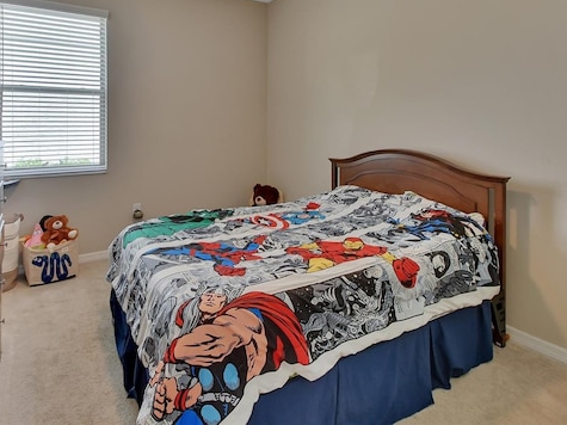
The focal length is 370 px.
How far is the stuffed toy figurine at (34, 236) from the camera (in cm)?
321.7
